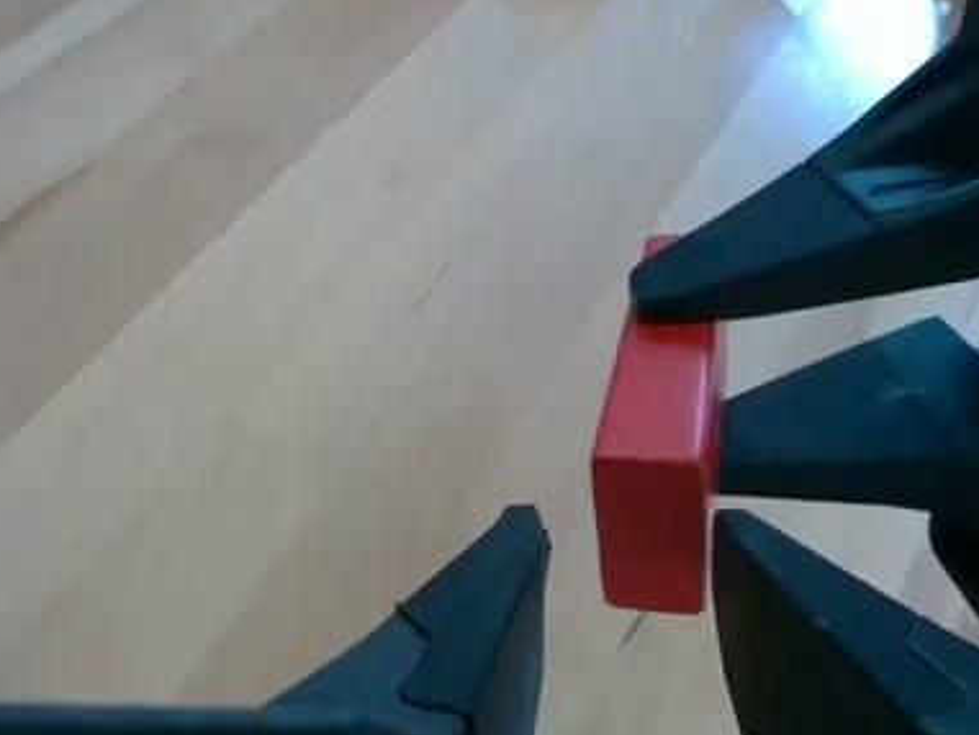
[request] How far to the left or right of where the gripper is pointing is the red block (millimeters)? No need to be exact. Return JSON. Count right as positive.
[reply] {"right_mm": 5}
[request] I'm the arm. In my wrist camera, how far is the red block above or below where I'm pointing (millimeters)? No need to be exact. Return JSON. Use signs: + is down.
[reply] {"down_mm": -11}
